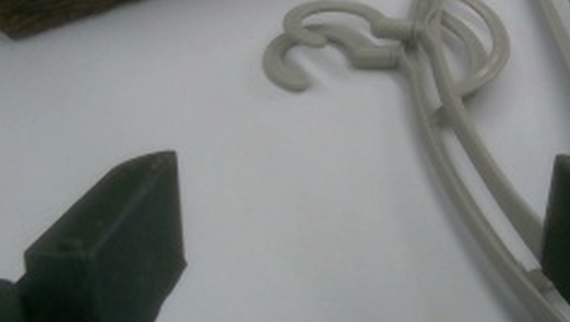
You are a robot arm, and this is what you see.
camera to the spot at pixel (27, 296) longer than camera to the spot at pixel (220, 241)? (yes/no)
No.
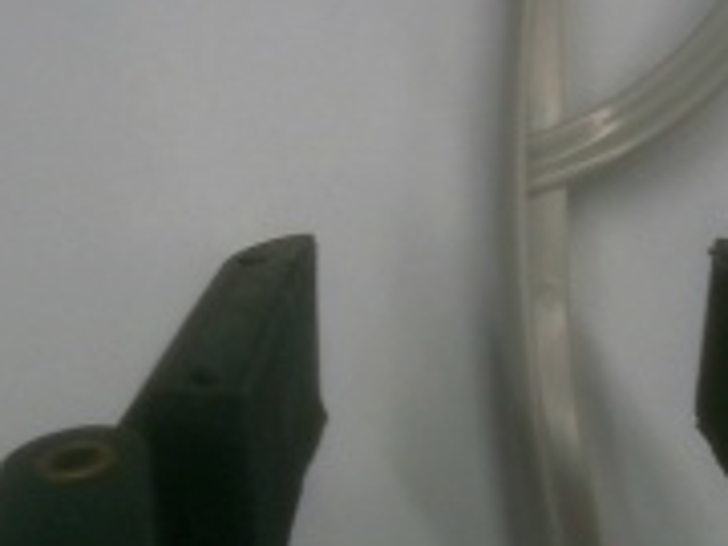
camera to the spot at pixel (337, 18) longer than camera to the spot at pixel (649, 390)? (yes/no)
Yes.
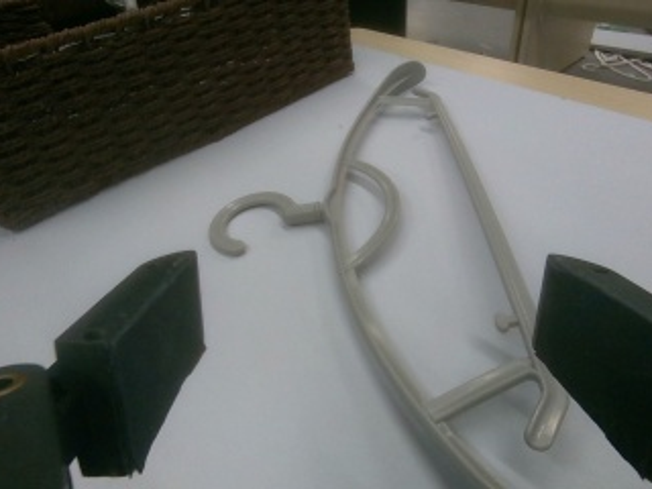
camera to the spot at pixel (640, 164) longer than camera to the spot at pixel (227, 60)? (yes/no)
No.
